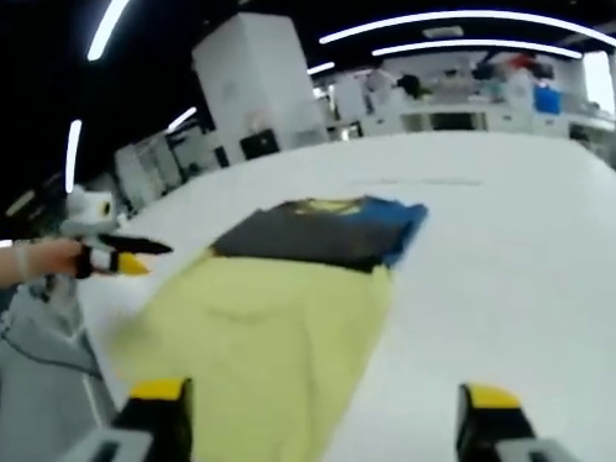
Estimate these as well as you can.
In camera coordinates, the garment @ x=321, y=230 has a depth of 383 millimeters.
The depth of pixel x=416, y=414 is 125 millimeters.
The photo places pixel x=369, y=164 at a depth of 670 millimeters.
